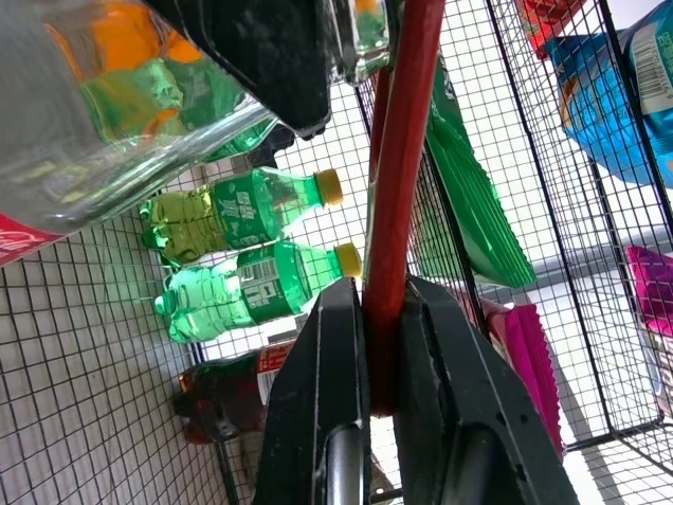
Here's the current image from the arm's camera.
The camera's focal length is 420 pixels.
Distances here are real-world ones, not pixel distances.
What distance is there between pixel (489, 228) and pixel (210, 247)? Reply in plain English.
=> Around 21.4 centimeters.
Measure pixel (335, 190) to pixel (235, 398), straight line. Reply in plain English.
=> 17.9 centimeters or so.
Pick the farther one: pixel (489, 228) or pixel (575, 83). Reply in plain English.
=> Pixel (575, 83) is further.
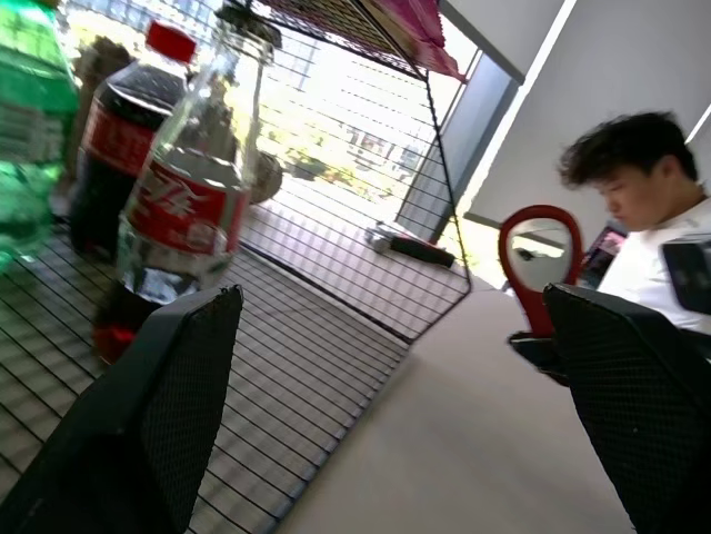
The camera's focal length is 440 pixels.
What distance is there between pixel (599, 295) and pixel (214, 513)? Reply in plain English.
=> Around 16.0 centimeters.
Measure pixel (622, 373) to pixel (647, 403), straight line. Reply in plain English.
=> 0.7 centimeters or so.
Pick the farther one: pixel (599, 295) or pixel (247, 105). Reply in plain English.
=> Pixel (247, 105) is further.
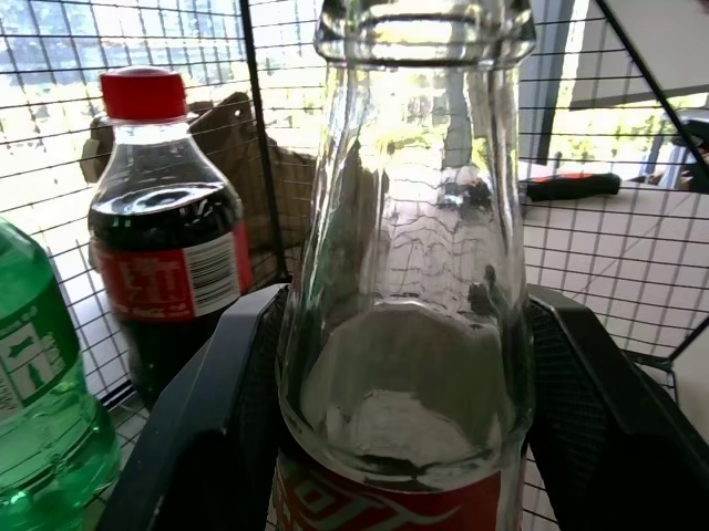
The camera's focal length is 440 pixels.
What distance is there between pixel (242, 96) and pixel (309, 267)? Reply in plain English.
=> Around 27.3 centimeters.
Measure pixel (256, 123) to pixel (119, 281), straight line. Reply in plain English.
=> 17.2 centimeters or so.
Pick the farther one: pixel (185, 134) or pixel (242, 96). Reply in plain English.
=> Pixel (242, 96) is further.
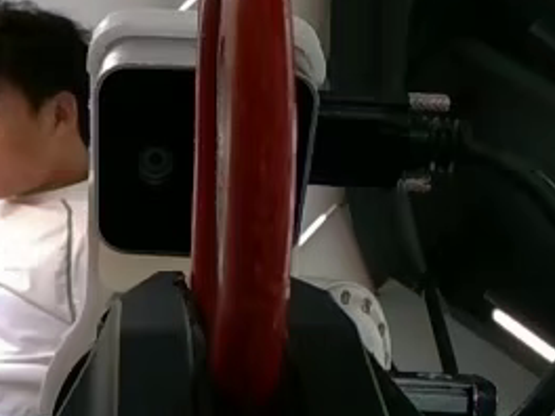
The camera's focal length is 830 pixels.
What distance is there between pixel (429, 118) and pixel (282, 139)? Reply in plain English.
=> Around 11.2 centimeters.
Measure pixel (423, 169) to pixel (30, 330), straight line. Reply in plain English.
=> 82.9 centimeters or so.
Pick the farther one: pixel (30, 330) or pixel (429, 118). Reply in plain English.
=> Pixel (30, 330) is further.
